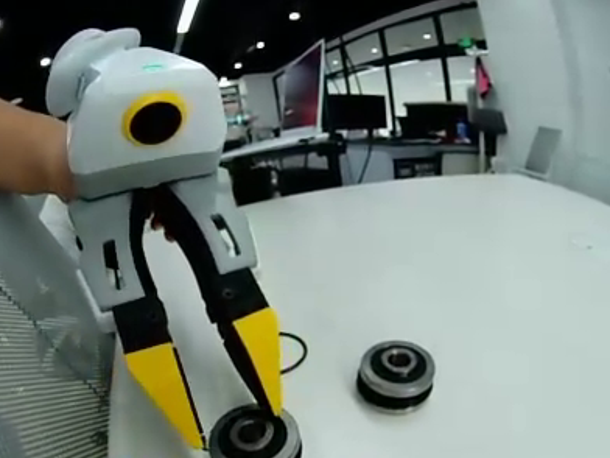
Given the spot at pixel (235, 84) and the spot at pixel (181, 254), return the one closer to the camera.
The spot at pixel (181, 254)

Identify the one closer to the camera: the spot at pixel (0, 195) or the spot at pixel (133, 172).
The spot at pixel (133, 172)

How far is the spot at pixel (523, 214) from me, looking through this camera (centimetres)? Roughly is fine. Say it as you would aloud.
Fifty centimetres

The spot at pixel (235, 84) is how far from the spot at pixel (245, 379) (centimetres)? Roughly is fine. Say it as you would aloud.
Five hundred one centimetres

